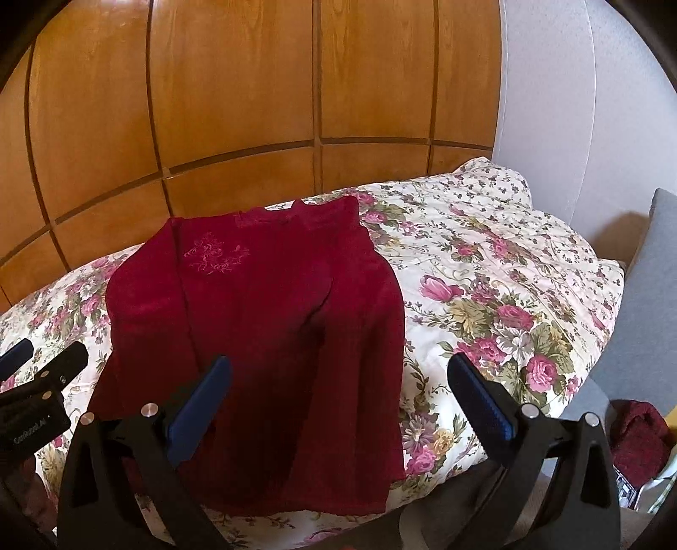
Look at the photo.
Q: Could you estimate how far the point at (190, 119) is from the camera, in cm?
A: Looks like 42cm.
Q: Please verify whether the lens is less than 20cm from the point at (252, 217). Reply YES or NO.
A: NO
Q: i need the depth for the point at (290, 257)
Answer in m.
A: It's roughly 0.37m from the lens.
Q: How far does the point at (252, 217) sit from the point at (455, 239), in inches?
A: Estimated: 16in.
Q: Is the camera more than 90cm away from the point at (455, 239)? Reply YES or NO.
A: NO
